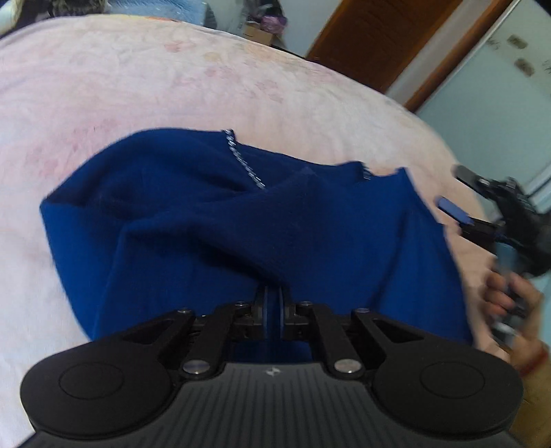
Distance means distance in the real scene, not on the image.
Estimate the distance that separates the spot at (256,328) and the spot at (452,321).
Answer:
Estimated: 262 millimetres.
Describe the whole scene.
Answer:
A dark blue piece of cloth, possibly a garment, lies loosely folded on a pale surface. A black gripper reaches in from the bottom of the view, and a blurry hand holding something dark is at the right. Part of a brown object is visible in the background at the top.
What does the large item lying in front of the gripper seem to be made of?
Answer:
It seems to be made of soft fabric.
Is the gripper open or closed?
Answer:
Closed or nearly closed
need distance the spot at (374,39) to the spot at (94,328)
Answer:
About 2513 millimetres apart.
